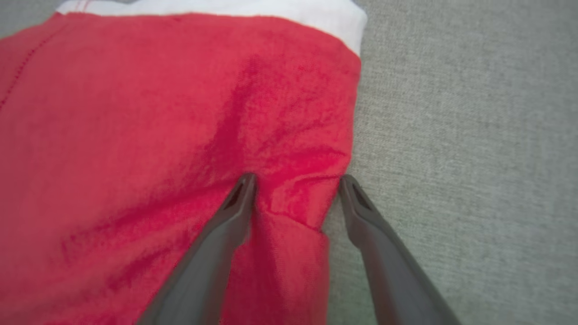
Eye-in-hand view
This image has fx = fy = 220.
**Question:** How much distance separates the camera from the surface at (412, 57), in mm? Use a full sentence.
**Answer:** The camera sees the surface at (412, 57) at a depth of 113 mm.

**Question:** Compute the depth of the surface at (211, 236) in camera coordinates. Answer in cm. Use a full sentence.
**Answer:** From the lens, the surface at (211, 236) is about 7.2 cm away.

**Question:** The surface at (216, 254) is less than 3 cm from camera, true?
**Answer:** nope

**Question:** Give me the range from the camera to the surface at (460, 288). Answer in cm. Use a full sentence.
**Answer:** From the viewpoint of this photo, the surface at (460, 288) is 8.6 cm away.

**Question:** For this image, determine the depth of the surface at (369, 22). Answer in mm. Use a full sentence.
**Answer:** From the lens, the surface at (369, 22) is about 121 mm away.

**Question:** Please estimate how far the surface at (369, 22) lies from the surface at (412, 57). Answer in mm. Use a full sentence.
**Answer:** The Euclidean distance from the surface at (369, 22) to the surface at (412, 57) measures 31 mm.

